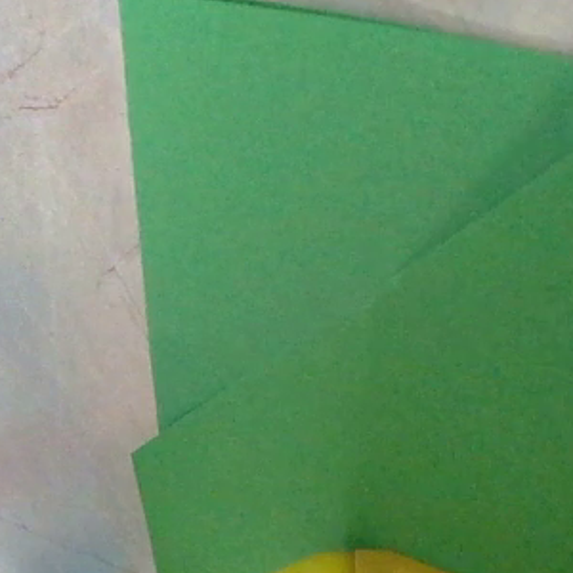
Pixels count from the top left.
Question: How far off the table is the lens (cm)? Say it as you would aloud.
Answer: six centimetres

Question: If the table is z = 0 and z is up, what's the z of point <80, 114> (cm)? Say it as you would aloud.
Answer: zero centimetres

